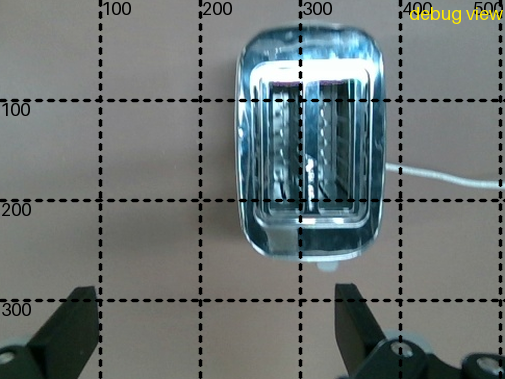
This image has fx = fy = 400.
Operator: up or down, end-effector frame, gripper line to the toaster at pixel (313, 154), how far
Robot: Around 2.1 centimeters up, I think.
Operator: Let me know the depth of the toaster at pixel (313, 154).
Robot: Maybe 41.6 centimeters.
